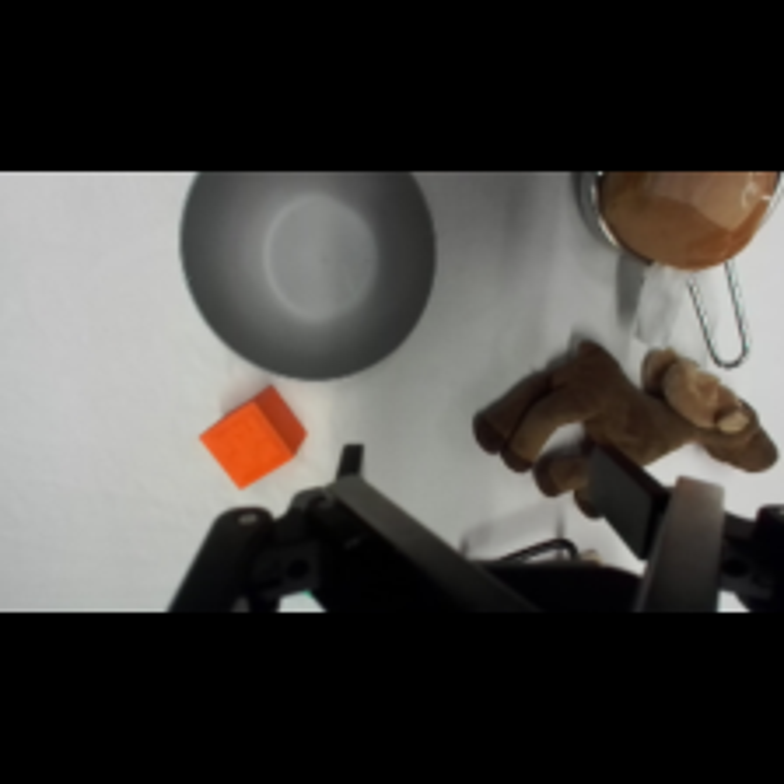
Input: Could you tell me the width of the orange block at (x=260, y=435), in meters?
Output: 0.066m
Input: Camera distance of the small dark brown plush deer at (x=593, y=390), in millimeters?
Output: 328mm
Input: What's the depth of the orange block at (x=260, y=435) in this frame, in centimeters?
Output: 33.1cm
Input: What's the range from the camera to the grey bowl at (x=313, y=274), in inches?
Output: 13.6in
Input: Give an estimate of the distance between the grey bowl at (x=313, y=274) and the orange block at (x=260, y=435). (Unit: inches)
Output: 5.4in
